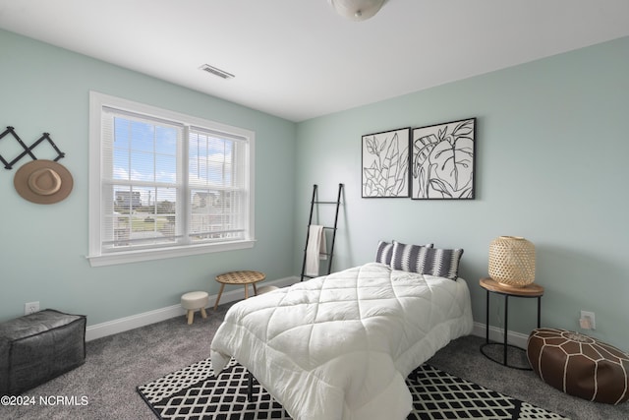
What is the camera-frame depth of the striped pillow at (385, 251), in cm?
314.5
